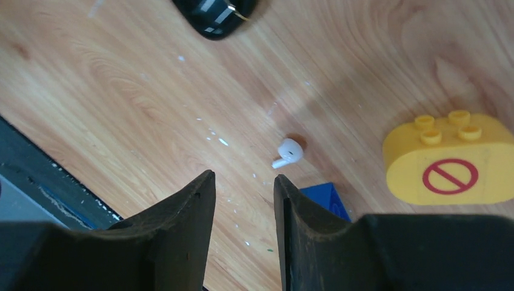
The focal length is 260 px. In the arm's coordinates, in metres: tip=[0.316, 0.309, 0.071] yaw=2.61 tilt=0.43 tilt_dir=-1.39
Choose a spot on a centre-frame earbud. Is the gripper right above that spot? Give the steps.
Centre-frame earbud: at (290, 151)
Spot straight below the gripper: (267, 131)
Offset right in the image ~ 0.020 m
Offset up in the image ~ -0.008 m
Image right, in the arm's axes = (cos(yaw), sin(yaw)) = (cos(2.61), sin(2.61)) = (-0.862, 0.507)
Image up, in the arm's axes = (-sin(yaw), cos(yaw)) = (-0.507, -0.862)
Move = offset right * image right + offset up * image up = 0.020 * (-0.862, 0.507) + (-0.008) * (-0.507, -0.862) = (-0.013, 0.017) m
Goal = tip + move = (0.316, 0.309) + (-0.013, 0.017) = (0.303, 0.326) m
Distance to move = sqrt((-0.013)**2 + 0.017**2) = 0.021 m
Lined up (within 0.02 m)? 0.021 >= 0.02, so no
